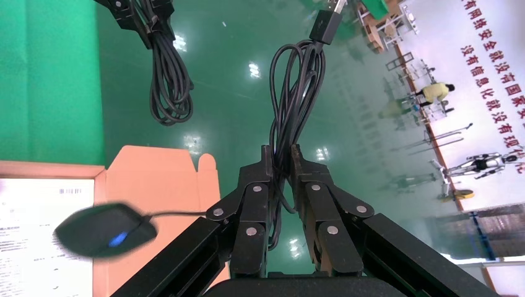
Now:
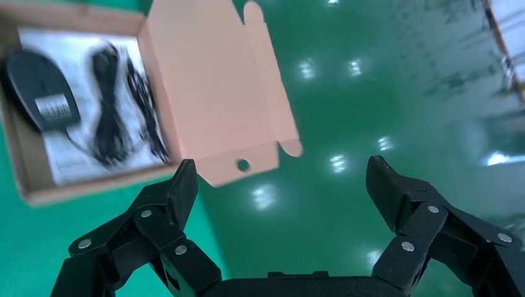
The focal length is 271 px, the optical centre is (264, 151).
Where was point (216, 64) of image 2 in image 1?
[163, 210]
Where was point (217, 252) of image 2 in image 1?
out of view
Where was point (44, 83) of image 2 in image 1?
out of view
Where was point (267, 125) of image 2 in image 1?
hidden
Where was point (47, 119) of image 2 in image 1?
out of view
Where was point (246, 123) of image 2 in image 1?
hidden
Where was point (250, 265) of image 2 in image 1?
out of view
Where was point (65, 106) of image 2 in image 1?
out of view
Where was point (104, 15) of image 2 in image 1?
[67, 167]
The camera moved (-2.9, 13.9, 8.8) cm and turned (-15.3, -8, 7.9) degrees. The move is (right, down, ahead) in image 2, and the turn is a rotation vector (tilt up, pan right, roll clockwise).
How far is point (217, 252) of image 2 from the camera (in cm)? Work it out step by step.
Match in image 1: out of view, so can't triangulate
Depth: about 43.7 cm
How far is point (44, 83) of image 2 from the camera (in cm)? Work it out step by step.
Match in image 1: out of view, so can't triangulate
Depth: about 33.1 cm
